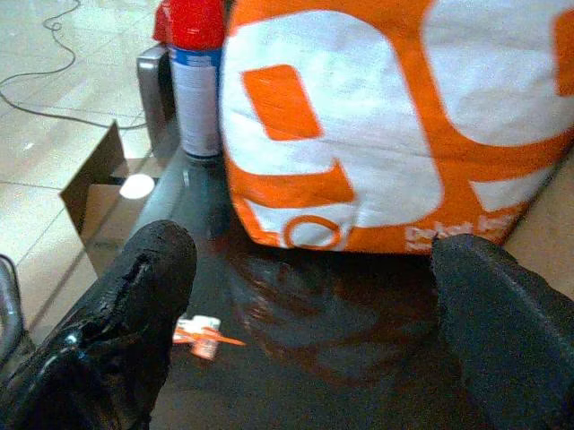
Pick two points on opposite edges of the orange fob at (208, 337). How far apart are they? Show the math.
Actual span ≈ 3.5 cm
Edge pixels: (198, 357), (219, 319)
Apparent span = √((219 - 198)² + (357 - 319)²) = 43 px
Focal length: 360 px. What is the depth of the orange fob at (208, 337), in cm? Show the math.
Distance = focal length · actual span / apparent span = 360 · 3.5 / 43 = 29.3 cm
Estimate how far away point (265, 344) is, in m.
0.31
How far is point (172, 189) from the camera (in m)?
0.44
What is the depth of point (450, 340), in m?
0.09
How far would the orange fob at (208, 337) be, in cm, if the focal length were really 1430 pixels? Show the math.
Distance = focal length · actual span / apparent span = 1430 · 3.5 / 43 = 116.4 cm
